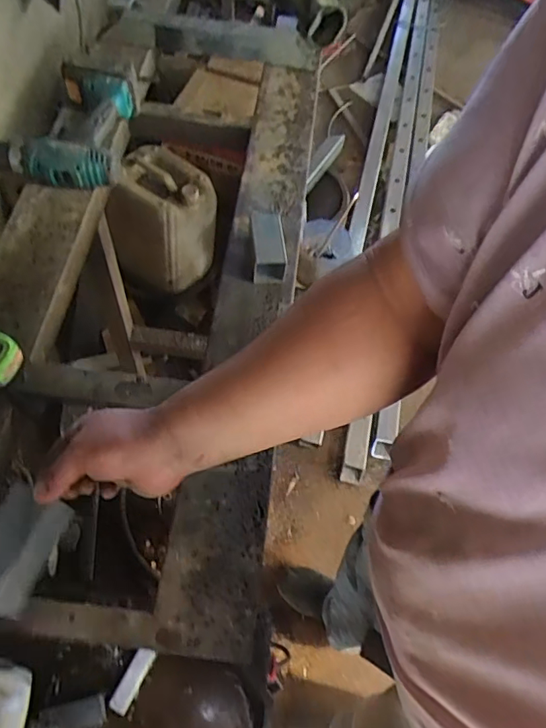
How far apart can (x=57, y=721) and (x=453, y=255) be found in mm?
605

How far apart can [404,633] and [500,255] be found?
0.270 meters

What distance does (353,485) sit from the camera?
137.9 cm

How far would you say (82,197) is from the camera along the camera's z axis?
718 mm

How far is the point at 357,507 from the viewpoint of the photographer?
53.87 inches

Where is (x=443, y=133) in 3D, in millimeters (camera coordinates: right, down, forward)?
(687, -928, 2175)

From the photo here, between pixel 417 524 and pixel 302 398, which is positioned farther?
pixel 302 398

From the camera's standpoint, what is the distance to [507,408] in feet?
0.799

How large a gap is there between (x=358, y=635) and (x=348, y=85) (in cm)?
210.0

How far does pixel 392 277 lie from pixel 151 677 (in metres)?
0.549

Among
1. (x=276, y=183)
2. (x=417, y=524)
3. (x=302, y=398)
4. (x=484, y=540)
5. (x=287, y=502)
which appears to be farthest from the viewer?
(x=287, y=502)

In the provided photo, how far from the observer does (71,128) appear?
76.7 cm

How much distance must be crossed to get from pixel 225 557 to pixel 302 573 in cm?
81.6

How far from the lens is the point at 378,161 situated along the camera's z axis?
207.9 cm

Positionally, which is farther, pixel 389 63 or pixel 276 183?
pixel 389 63

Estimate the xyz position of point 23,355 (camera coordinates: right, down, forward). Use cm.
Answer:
(-27.8, -1.0, 57.1)

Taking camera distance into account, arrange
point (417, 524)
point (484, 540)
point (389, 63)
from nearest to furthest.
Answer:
point (484, 540) → point (417, 524) → point (389, 63)

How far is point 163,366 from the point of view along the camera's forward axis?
1.392 metres

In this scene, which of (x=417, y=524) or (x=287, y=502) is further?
(x=287, y=502)

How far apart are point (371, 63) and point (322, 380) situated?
2.425m

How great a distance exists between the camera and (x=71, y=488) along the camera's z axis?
0.443m

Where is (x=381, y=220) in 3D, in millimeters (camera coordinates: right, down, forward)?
(387, -509, 1892)

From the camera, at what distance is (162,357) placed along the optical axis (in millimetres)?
1368
